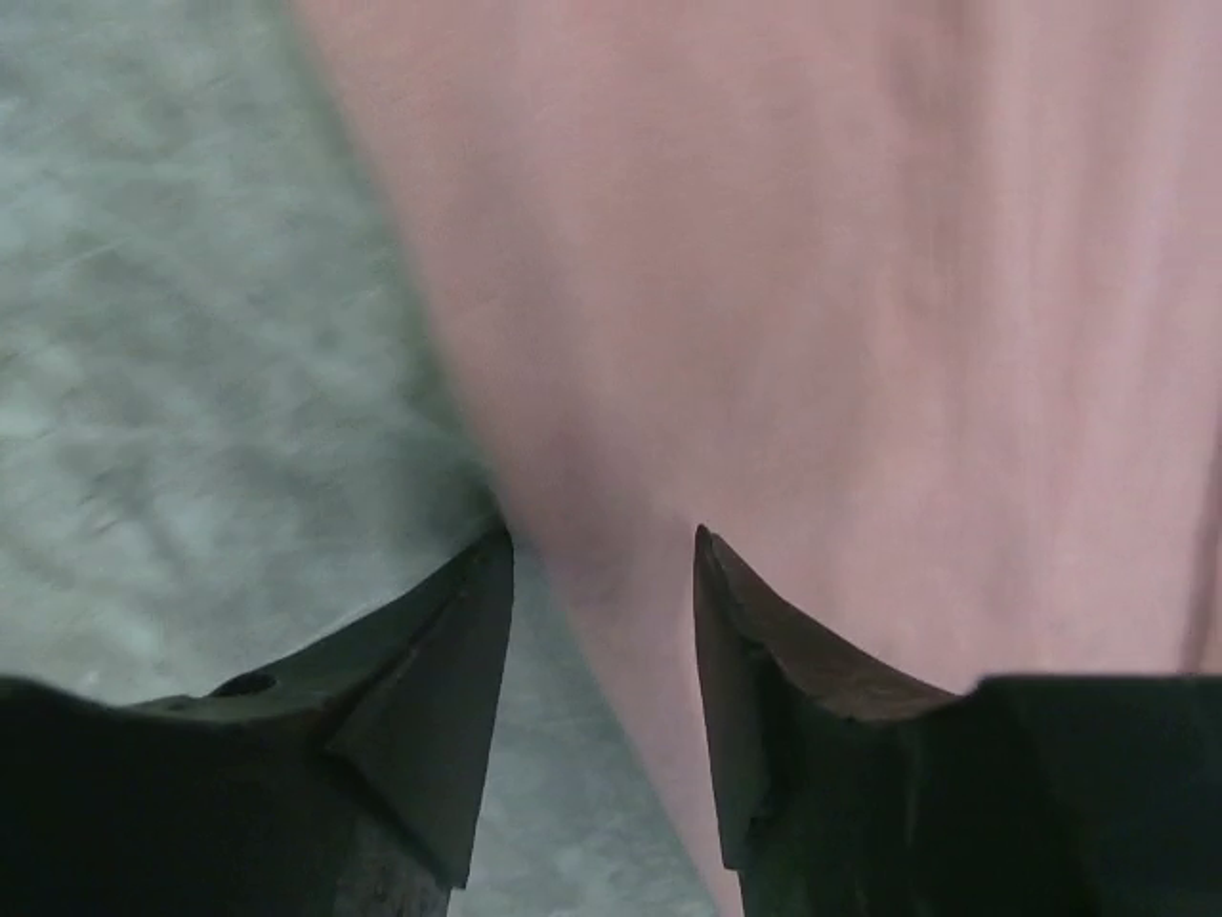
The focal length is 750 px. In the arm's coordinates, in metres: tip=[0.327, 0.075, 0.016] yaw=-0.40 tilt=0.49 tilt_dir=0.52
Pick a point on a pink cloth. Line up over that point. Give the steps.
Pink cloth: at (833, 281)
Going straight down, the gripper lands at: (590, 531)
Offset right in the picture ≈ 0.048 m
Offset up in the picture ≈ 0.048 m
Picture right, in the arm's axes = (cos(yaw), sin(yaw)) = (cos(-0.40), sin(-0.40)) = (0.921, -0.389)
Picture up, in the arm's axes = (-sin(yaw), cos(yaw)) = (0.389, 0.921)
Move = offset right · picture right + offset up · picture up = 0.048 · (0.921, -0.389) + 0.048 · (0.389, 0.921) = (0.063, 0.026) m
Target = tip + move = (0.327, 0.075) + (0.063, 0.026) = (0.390, 0.101) m
Distance to move = √(0.063² + 0.026²) = 0.068 m
Already lined up (within 0.02 m)? 0.068 ≥ 0.02, so no
